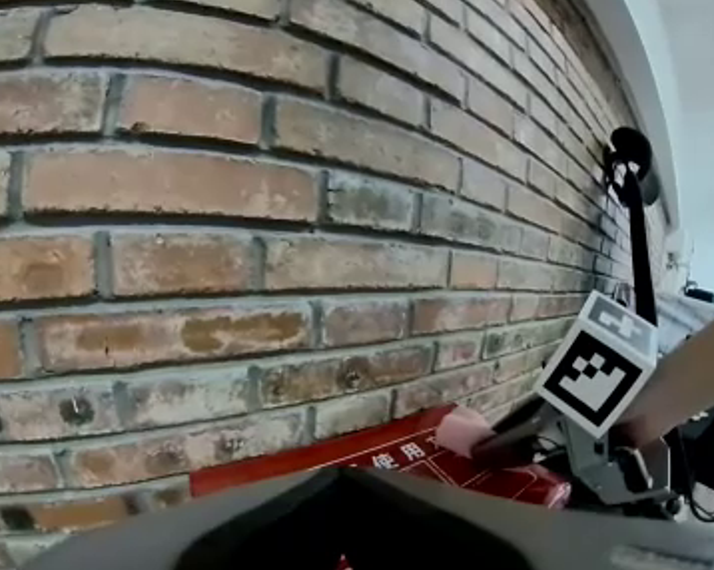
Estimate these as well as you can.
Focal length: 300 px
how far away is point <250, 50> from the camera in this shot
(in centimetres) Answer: 21.3 centimetres.
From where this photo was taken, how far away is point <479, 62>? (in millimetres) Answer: 368 millimetres.
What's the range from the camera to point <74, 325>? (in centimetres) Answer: 16.8 centimetres.
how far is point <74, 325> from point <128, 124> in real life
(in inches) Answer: 6.1 inches.
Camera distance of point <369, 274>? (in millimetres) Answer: 314 millimetres.
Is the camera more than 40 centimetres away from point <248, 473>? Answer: No.
